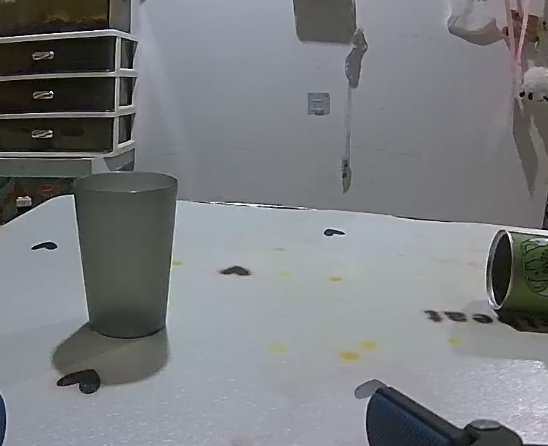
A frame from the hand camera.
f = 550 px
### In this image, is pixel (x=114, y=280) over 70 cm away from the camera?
No

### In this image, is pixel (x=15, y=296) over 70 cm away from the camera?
No

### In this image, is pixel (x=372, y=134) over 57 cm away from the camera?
Yes

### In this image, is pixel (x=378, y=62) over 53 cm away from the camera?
Yes

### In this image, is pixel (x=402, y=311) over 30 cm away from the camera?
Yes

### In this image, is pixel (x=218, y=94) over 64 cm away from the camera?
Yes

